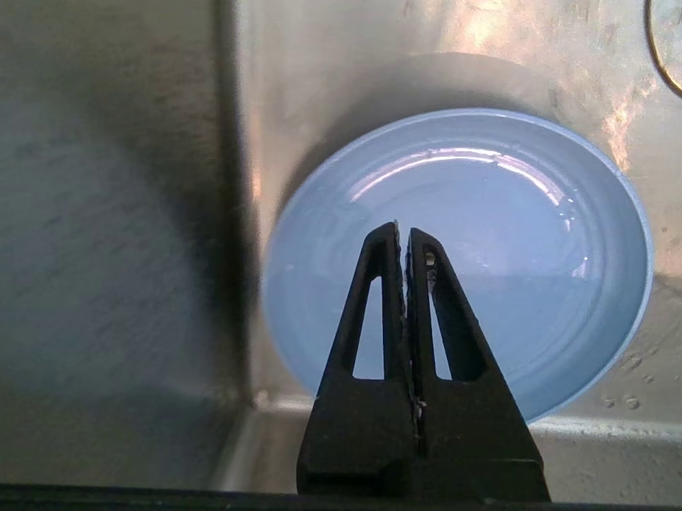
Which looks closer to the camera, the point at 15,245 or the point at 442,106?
the point at 15,245

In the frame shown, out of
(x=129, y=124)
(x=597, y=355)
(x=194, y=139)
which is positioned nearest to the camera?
(x=129, y=124)

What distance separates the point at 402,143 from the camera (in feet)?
0.694

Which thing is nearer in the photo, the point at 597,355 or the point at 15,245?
the point at 15,245

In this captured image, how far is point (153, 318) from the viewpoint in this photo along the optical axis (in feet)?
0.538

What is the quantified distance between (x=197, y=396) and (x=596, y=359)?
21.4cm

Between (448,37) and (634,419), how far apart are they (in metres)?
0.263

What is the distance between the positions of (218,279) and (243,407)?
0.350 ft

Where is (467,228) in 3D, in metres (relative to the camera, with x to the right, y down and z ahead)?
(0.066, -0.014, 0.238)

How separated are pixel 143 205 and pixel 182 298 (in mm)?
51

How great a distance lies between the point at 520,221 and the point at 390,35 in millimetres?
111

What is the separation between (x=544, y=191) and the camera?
22.6cm

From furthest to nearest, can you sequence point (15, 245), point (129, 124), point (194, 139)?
1. point (194, 139)
2. point (129, 124)
3. point (15, 245)

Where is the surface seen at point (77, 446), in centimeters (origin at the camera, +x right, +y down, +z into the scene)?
(-7.2, 5.2, 12.6)

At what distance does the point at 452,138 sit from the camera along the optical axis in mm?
213

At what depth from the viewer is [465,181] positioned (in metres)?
0.225

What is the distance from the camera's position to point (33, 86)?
98mm

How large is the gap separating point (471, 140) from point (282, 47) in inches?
3.75

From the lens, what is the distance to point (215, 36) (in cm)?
19.3

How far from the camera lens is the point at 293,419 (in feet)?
0.977

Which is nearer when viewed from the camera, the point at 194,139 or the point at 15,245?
the point at 15,245

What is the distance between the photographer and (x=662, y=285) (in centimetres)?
25.0

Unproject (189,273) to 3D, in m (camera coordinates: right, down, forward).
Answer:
(-0.063, 0.008, 0.192)
